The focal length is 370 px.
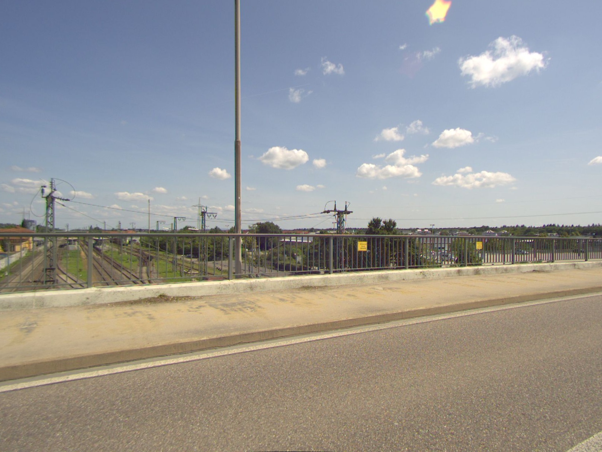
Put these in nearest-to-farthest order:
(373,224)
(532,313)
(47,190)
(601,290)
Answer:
1. (532,313)
2. (601,290)
3. (47,190)
4. (373,224)

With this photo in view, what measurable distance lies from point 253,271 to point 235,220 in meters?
1.09

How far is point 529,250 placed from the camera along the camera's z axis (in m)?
13.3

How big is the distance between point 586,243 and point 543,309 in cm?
1126

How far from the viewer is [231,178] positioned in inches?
309

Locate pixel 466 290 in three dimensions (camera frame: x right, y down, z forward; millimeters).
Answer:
(3543, 1330, 7982)

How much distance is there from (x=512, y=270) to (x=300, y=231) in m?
7.79

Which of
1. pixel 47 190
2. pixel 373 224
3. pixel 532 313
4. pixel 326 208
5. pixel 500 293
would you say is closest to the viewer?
pixel 532 313

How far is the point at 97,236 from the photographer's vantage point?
6.28m

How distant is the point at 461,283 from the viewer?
9.03 m

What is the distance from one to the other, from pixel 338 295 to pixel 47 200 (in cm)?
2010

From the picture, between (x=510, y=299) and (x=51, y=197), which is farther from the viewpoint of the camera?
(x=51, y=197)

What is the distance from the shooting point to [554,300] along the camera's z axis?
782 cm

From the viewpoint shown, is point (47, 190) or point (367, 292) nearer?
point (367, 292)

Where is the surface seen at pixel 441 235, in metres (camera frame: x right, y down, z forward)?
(4.08, 0.25, 10.88)

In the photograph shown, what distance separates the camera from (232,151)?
26.0ft

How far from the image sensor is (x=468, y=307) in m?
6.89

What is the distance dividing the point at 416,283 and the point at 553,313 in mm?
2762

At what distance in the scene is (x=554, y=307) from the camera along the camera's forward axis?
7221mm

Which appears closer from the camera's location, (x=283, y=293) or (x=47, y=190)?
(x=283, y=293)

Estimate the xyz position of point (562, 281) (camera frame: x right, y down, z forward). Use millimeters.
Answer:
(6719, 1378, 9640)

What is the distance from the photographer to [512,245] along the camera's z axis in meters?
12.8

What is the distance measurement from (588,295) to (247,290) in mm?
7709
